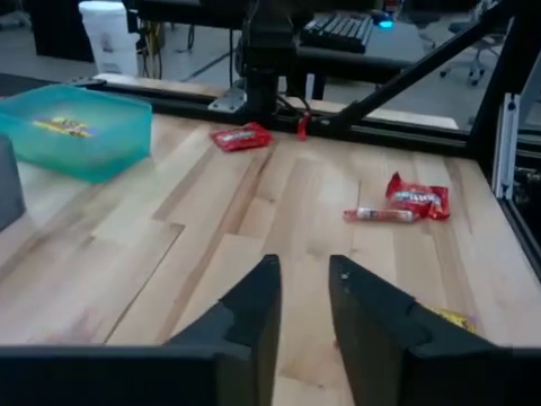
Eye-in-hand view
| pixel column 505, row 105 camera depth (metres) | 0.50 |
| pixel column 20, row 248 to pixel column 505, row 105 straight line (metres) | 0.61 |
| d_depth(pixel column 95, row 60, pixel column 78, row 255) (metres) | 3.00 |
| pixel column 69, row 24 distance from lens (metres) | 3.53 |
